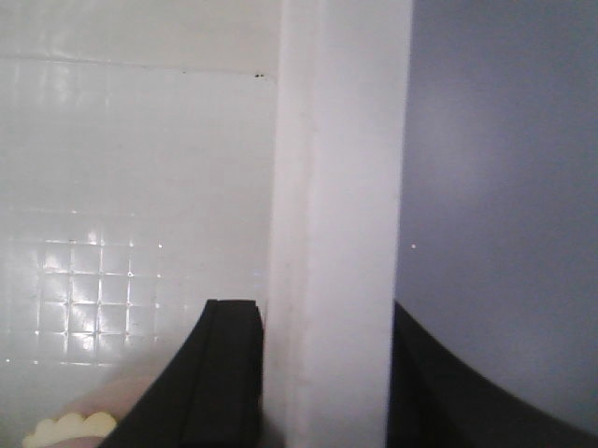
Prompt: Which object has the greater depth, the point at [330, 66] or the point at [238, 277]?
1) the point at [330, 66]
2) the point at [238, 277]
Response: 2

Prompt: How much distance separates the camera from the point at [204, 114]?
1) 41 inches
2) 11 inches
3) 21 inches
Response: 2

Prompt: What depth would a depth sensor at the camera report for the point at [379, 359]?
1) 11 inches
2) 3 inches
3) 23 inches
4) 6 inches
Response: 2

